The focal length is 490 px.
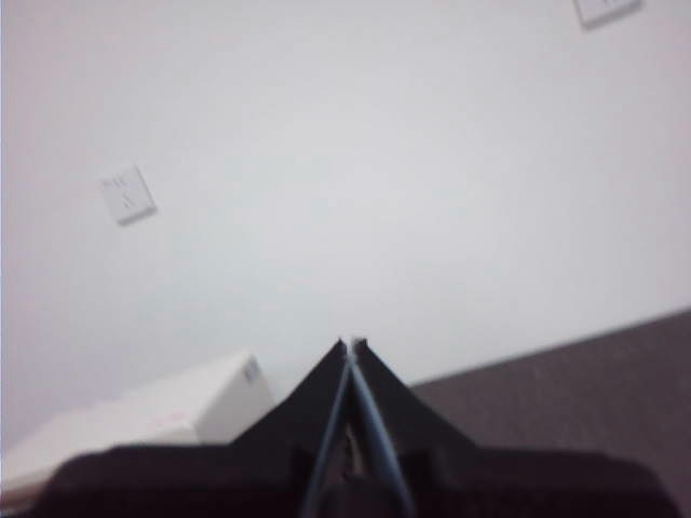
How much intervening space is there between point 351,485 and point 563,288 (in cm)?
83.2

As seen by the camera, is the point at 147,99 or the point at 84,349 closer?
the point at 147,99

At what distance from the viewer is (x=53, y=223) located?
0.963m

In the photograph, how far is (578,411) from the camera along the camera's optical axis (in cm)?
65.1

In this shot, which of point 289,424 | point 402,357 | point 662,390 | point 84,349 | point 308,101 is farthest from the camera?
point 84,349

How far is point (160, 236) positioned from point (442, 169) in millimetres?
541

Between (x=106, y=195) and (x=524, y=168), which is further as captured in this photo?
(x=106, y=195)

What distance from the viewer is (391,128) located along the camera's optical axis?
0.822 m

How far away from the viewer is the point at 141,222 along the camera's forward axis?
931 millimetres

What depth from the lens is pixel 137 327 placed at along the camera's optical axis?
3.222 ft

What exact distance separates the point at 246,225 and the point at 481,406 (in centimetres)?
51.1

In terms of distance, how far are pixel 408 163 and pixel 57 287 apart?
2.449 ft

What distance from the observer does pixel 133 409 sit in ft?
2.168

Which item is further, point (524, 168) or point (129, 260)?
point (129, 260)

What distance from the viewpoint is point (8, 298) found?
1.018 metres

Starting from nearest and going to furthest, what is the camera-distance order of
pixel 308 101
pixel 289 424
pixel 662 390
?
1. pixel 289 424
2. pixel 662 390
3. pixel 308 101

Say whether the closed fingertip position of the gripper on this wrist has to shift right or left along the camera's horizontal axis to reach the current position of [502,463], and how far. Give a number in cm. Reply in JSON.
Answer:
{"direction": "right", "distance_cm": 1.7}

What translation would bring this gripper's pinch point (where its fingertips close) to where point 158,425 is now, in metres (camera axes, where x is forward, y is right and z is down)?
(0.429, -0.225, 0.168)

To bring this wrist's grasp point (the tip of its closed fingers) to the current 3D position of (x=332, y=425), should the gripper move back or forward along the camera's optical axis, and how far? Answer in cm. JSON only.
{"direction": "back", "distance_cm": 4.4}

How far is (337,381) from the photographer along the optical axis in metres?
0.103

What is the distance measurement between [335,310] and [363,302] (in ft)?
0.184

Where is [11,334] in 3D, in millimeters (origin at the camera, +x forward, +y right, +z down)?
(1035, -727, 163)

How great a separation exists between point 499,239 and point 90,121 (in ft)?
2.528

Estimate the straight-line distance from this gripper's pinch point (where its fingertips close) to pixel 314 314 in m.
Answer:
0.792

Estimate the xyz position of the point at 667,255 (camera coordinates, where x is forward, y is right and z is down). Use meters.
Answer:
(0.791, 0.507, -0.003)

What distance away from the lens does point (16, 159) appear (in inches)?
37.23

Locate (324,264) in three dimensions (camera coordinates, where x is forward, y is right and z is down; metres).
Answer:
(0.893, -0.055, 0.014)
